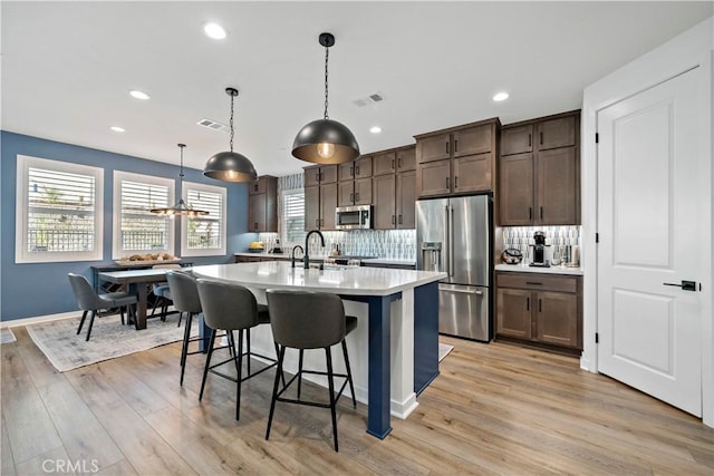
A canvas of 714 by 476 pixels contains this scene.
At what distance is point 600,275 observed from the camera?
2.88 meters

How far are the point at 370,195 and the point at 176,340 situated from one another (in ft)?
11.4

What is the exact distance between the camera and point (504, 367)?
3.06 metres

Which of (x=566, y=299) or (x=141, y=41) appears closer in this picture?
(x=141, y=41)

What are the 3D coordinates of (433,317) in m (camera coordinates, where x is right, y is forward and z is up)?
(0.67, 2.73, -0.69)

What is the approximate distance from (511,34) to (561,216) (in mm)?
2221

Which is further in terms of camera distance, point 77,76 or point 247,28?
point 77,76

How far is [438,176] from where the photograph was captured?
166 inches

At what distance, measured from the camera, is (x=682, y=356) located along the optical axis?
89.9 inches

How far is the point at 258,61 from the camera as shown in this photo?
261 centimetres

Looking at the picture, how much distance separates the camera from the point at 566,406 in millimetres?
2328

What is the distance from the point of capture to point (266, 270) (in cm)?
298

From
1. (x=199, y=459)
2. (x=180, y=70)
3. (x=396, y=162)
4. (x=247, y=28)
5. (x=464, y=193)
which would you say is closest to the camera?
(x=199, y=459)

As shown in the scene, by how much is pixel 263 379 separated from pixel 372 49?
2.88 m

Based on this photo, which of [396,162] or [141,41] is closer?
[141,41]

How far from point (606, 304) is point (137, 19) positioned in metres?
4.34

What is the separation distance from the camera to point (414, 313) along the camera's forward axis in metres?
2.41

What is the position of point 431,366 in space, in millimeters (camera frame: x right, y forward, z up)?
(648, 2736, -1121)

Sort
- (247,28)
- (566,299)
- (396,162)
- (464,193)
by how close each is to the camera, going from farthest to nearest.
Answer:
(396,162) > (464,193) > (566,299) > (247,28)

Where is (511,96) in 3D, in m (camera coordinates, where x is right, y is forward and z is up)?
(1.59, 3.22, 1.46)

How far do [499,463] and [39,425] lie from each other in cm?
287

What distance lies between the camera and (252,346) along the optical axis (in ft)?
10.6

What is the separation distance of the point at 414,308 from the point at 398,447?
2.99 feet
